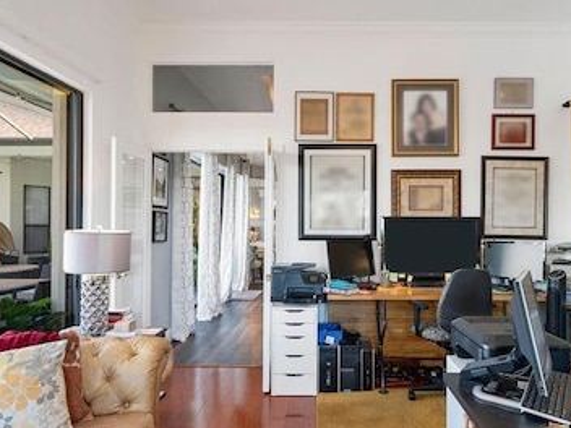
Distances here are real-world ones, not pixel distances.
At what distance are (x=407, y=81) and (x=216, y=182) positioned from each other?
130 inches

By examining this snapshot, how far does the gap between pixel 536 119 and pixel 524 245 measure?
1.19 metres

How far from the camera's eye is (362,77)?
4.38 meters

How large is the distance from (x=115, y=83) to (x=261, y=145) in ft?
4.29

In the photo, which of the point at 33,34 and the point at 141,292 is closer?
the point at 33,34

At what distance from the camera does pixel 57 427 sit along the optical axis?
1999 millimetres

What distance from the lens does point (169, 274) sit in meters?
5.37

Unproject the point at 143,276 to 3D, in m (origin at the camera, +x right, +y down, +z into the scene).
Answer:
(-1.30, 0.59, 4.57)

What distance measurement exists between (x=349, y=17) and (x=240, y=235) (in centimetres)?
485

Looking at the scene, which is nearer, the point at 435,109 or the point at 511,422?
the point at 511,422

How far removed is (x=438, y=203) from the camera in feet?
14.0

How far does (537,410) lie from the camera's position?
50.8 inches

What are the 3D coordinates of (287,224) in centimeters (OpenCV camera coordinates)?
(4, 10, 445)

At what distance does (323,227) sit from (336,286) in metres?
0.63

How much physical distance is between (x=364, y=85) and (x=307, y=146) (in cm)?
77

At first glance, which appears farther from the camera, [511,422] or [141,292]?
[141,292]

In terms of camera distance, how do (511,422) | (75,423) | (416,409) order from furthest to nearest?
1. (416,409)
2. (75,423)
3. (511,422)

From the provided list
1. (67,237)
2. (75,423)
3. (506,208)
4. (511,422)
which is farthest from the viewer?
(506,208)

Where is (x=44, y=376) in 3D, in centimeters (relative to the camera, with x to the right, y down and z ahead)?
(-98, 67, 204)

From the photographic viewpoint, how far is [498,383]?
4.88ft

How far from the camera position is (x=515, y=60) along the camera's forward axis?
427 centimetres

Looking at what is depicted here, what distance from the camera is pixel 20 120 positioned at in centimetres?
323

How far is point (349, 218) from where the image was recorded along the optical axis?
14.3 feet
